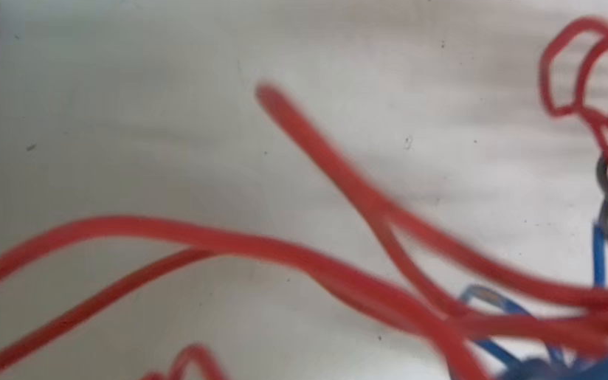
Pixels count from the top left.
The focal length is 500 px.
The scene depth at pixel column 4, row 370 is 6.0 in.
Looking through the camera, pixel column 240, row 347 is about 6.2 in away.
The range from the camera to pixel column 125, row 94 is 6.3 in.
The camera is separated from pixel column 435, row 104 by 6.6 in.
The range from the camera to pixel column 96, row 4 is 6.4 in.
The Euclidean distance from pixel column 414, row 358 to pixel column 96, row 4 measures 5.5 in.
